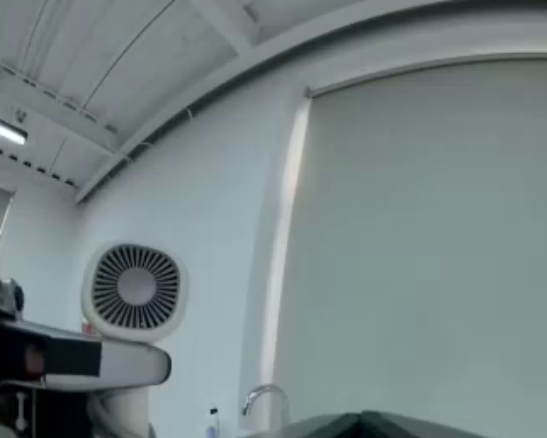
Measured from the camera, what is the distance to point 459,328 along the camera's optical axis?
583 millimetres

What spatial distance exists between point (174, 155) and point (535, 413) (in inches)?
91.90

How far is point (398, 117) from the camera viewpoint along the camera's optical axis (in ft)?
3.575

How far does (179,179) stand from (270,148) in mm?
733

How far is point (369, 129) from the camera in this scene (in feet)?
3.780

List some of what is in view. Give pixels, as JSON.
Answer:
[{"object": "hair dryer", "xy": [131, 292]}]

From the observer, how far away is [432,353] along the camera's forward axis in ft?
1.968

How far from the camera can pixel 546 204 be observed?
560 millimetres

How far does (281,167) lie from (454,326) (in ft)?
3.276

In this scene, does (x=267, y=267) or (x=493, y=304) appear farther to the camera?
(x=267, y=267)

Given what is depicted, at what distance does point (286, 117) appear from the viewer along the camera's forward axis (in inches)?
53.15

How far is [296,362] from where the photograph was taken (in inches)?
34.33

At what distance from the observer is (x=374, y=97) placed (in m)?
1.238

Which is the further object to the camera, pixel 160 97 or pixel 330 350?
pixel 160 97

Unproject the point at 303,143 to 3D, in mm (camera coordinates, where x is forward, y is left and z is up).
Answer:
(1369, -142, 396)

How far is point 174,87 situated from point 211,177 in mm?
954

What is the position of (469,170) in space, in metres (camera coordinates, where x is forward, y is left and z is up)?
(0.783, -0.701, 0.221)

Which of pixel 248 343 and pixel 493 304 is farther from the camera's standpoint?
pixel 248 343
